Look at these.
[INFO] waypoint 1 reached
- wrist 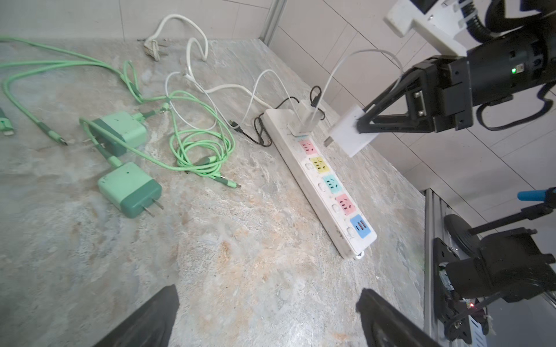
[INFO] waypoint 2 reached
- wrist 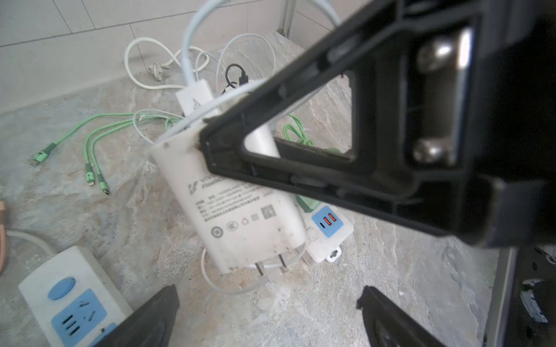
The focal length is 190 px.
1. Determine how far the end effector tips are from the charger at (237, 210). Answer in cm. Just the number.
4
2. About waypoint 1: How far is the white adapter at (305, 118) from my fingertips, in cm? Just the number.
32
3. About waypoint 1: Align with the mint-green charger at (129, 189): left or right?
left
